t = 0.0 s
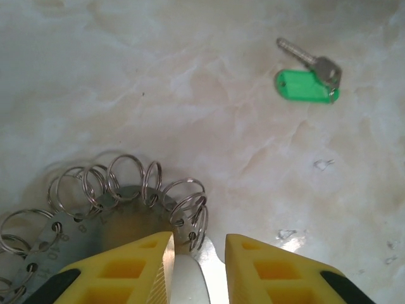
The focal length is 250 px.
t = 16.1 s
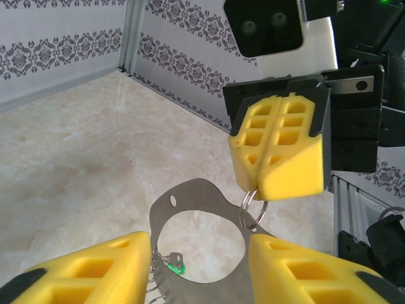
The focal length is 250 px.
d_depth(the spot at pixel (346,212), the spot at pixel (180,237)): 0.196m
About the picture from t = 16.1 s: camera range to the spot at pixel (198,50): 0.712m
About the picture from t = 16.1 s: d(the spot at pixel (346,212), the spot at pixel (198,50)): 0.581m
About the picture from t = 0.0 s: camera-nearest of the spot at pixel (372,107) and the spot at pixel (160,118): The spot at pixel (160,118)
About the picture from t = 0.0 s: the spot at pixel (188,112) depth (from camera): 0.144m
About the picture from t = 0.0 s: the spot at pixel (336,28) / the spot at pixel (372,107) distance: 0.065m
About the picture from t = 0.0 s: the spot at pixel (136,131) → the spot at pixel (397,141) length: 0.187m
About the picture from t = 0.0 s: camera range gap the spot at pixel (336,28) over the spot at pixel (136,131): 0.053m
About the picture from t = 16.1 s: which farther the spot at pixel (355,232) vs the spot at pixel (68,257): The spot at pixel (355,232)
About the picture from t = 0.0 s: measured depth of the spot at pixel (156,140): 0.136m
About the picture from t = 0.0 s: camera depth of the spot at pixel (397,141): 0.182m
